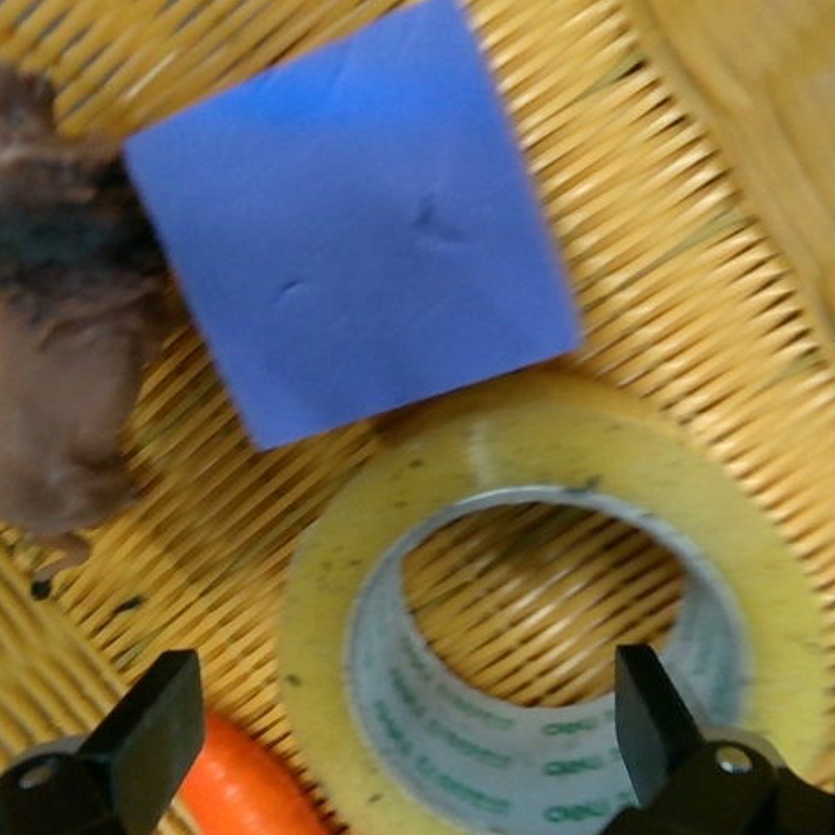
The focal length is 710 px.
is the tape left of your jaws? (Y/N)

N

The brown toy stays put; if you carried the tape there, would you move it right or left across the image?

left

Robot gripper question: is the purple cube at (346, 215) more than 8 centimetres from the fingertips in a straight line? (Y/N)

Y

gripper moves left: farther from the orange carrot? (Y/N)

N

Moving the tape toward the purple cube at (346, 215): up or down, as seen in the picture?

up

